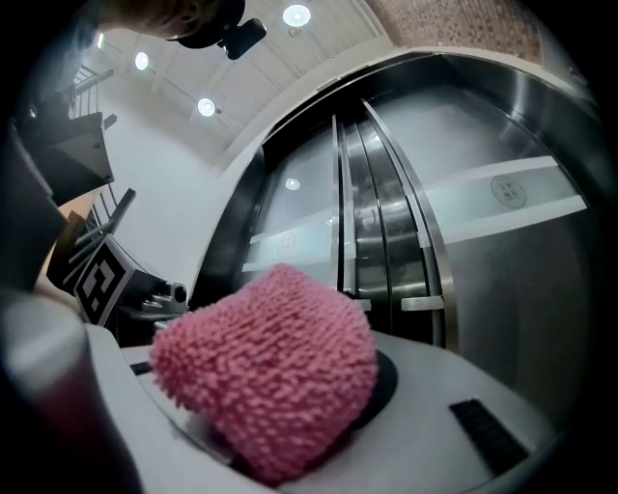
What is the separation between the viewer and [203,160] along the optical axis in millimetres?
3441

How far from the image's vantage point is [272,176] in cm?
123.4

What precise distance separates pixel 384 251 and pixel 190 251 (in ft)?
12.795

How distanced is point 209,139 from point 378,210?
576.4 cm

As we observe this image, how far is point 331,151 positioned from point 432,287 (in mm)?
879

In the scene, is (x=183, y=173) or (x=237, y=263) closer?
(x=237, y=263)

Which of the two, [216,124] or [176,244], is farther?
[216,124]

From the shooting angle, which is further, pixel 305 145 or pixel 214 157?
pixel 214 157

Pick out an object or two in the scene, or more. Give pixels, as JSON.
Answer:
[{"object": "cloth", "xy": [266, 371]}]

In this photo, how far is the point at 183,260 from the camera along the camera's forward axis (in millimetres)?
2737

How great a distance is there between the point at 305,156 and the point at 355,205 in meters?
0.740

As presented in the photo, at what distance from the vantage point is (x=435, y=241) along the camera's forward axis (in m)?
0.242

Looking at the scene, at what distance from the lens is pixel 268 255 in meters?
0.753

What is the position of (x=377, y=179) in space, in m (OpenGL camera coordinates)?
(0.263, 0.255, -0.498)

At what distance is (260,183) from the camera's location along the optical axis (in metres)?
1.221

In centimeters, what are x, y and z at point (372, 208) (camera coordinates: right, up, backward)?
(21.6, 12.7, -46.1)

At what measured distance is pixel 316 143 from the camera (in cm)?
100.1

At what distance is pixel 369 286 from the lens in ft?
1.220
